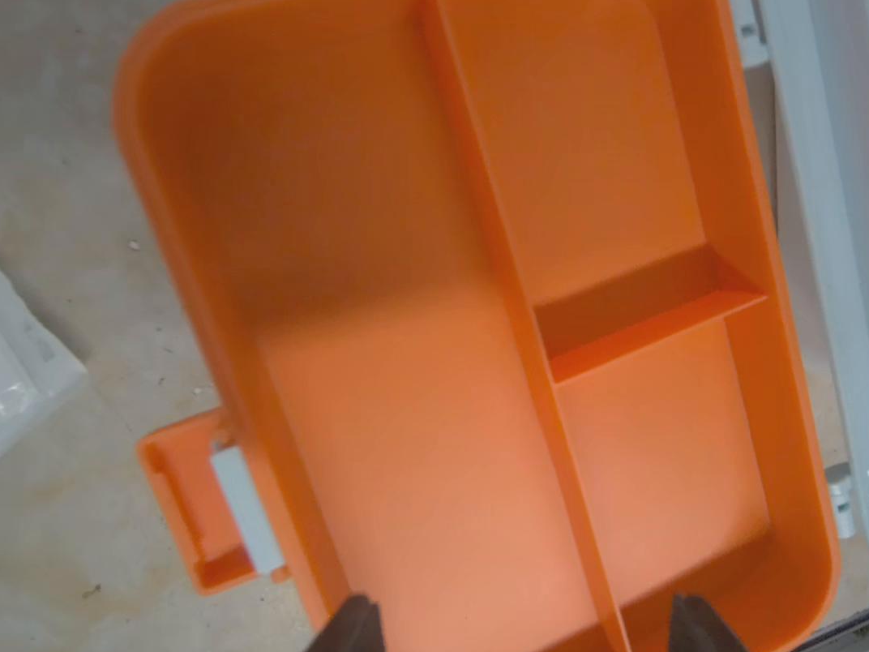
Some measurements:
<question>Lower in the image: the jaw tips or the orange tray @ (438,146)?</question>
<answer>the jaw tips</answer>
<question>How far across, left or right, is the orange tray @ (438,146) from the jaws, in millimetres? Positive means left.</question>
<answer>19</answer>
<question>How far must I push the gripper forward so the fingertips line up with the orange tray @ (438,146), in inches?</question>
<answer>4</answer>
